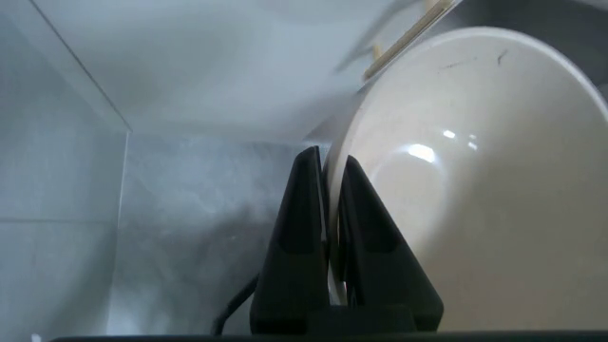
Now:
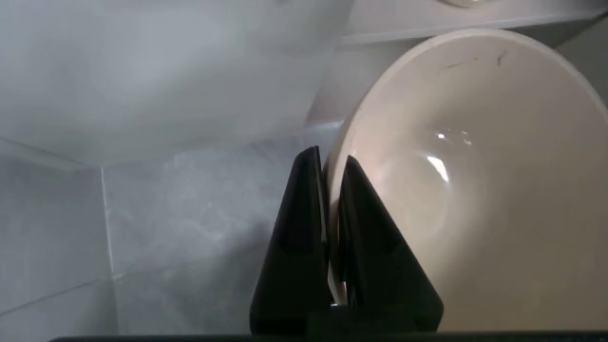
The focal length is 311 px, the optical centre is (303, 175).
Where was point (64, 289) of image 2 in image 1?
[92, 222]
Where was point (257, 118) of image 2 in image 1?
[274, 125]
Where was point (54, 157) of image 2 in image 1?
[117, 119]
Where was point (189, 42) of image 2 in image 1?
[270, 77]
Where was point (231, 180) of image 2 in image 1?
[231, 167]
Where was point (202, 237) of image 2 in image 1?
[199, 207]
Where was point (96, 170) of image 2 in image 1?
[125, 135]
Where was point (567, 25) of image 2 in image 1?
hidden
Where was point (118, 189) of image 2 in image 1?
[138, 154]
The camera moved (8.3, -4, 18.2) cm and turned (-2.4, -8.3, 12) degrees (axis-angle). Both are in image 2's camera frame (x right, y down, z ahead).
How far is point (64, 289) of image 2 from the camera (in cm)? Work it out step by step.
Same point in image 1: (92, 222)
Lens distortion: small
Corrected for the turn = (92, 222) rotated by (2.4, 8.3, -12) degrees = (165, 240)
Shift in x = 165 - 64 = 101 px
Pixels from centre = 165 - 303 = -138 px
Depth = (focal length × move right - pixels from centre × move ahead) / shift = (311 × 8.3 - (-138) × 18.2) / 101 = (2581.3 - (-2511.6)) / 101 = 5092.9 / 101 = 50.4 cm
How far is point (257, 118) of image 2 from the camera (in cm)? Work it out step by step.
Same point in image 1: (274, 125)
Lens distortion: small
Corrected for the turn = (274, 125) rotated by (2.4, 8.3, -12) degrees = (308, 114)
Shift in x = 308 - 257 = 51 px
Pixels from centre = 308 - 303 = 5 px
Depth = (focal length × move right - pixels from centre × move ahead) / shift = (311 × 8.3 - 5 × 18.2) / 51 = (2581.3 - 91) / 51 = 2490.3 / 51 = 48.8 cm
